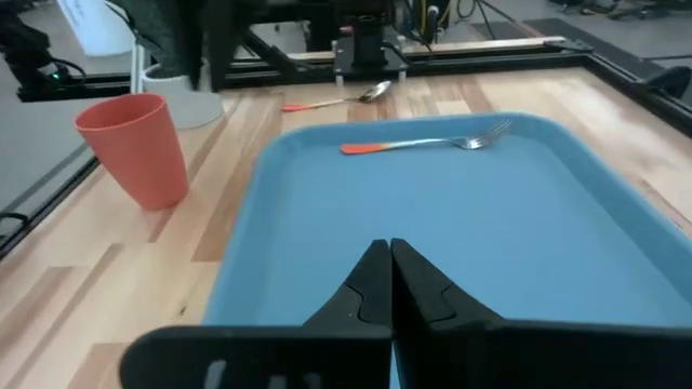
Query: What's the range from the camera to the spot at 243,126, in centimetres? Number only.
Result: 51.3
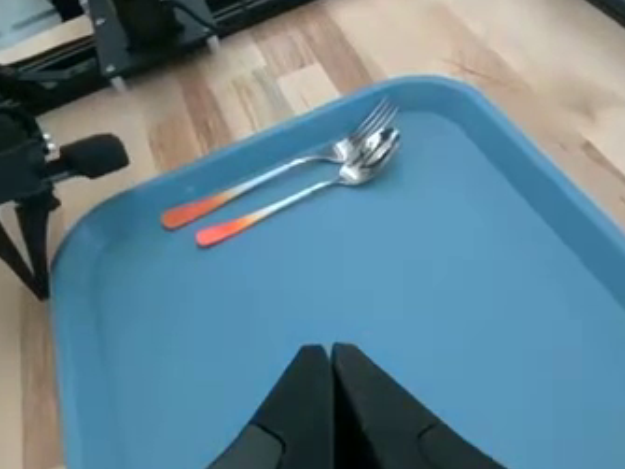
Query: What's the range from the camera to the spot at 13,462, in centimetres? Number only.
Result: 37.6
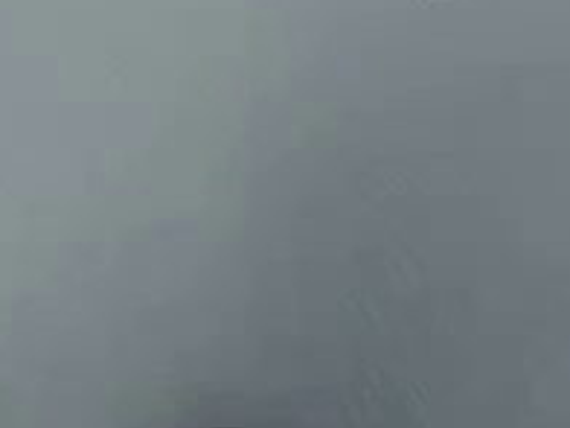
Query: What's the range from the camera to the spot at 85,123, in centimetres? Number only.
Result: 10.2
